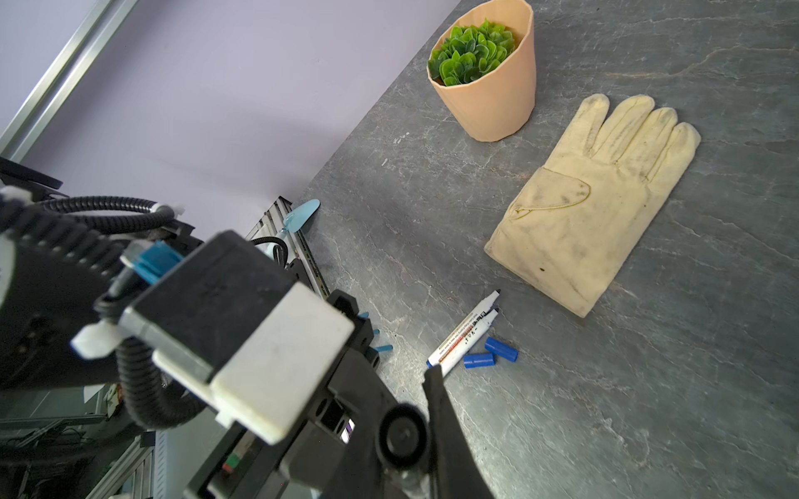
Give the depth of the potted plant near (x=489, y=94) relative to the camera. I'd estimate 34.4 cm.
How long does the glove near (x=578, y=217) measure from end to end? Maybe 23.8 cm.
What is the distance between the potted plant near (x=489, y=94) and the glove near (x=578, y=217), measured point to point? About 17.4 cm apart.
